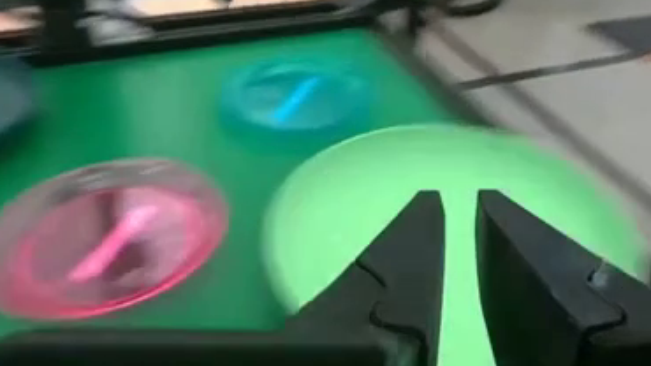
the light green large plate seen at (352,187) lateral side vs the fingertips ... Left.
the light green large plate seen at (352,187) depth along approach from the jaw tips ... 12.5 inches.
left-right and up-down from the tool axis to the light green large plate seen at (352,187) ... 1.9 inches to the left / 6.4 inches down.
